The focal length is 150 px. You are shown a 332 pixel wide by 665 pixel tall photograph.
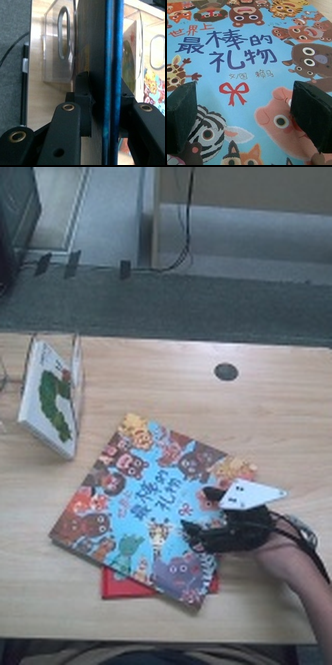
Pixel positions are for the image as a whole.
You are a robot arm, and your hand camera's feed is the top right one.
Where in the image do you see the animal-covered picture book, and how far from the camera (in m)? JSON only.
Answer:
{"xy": [231, 51], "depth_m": 0.145}

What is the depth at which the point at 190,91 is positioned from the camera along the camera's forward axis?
0.077m

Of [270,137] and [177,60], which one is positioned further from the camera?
[177,60]

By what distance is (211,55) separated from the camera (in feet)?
0.460

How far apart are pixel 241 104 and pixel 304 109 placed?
4.4 cm

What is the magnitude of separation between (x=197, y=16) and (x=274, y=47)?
111 mm

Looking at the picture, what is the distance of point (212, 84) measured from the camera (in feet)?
0.387

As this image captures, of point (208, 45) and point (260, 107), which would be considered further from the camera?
point (208, 45)

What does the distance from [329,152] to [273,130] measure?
0.116 ft

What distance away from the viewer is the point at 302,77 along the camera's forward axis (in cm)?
13.0

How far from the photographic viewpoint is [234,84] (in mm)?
120

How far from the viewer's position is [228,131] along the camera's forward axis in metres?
0.095

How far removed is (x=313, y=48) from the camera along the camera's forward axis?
15.7 cm

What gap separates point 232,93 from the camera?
0.114 meters

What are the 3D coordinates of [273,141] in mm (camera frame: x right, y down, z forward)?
(14, 37, 94)

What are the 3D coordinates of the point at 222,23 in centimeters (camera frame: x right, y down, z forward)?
(-3.3, -7.1, 17.8)

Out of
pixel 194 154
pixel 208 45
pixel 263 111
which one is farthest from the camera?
pixel 208 45
